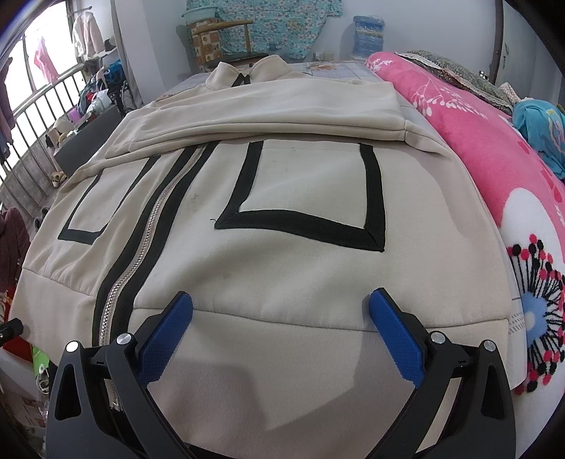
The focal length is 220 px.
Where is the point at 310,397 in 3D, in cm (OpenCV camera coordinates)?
(1.4, 7.8, 8.1)

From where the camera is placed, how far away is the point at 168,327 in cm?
8.1

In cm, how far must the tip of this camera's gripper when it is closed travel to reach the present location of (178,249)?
7.3

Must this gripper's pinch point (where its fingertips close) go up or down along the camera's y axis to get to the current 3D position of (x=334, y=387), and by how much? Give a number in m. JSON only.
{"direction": "down", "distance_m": 0.037}

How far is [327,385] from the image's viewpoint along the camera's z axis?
0.084 m

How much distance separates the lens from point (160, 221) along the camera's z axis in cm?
15.5

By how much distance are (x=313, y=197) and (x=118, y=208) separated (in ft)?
0.574

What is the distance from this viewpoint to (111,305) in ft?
0.349

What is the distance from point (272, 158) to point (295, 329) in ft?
0.480

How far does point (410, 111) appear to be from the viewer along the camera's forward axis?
23.6 centimetres

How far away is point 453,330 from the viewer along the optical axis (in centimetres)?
8.3

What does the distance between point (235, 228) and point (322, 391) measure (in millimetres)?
105

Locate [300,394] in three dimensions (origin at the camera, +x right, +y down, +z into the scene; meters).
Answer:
(0.010, 0.076, 0.082)

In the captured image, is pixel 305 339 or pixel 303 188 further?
pixel 303 188

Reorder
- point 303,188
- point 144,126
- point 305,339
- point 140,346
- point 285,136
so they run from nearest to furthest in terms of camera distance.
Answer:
point 140,346, point 305,339, point 303,188, point 285,136, point 144,126

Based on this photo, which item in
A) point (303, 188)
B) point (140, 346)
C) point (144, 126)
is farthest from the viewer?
point (144, 126)

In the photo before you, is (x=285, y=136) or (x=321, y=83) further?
(x=321, y=83)

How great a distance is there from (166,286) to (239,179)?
10.4 cm

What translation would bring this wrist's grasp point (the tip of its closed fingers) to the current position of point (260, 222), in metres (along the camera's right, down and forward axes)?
(-0.013, -0.043, 0.006)

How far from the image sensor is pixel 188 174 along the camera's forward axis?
187 millimetres

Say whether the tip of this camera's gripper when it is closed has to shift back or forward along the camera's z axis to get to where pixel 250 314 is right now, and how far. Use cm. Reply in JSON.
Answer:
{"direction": "back", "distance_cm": 2.4}

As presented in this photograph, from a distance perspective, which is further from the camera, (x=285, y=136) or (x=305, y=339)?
(x=285, y=136)

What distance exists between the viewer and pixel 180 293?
0.332ft

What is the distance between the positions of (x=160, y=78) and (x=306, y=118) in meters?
1.750

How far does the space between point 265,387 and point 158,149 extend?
26.0 cm

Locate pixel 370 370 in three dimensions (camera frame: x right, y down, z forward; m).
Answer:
(0.045, 0.068, 0.085)

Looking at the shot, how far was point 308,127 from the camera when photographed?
19.7cm
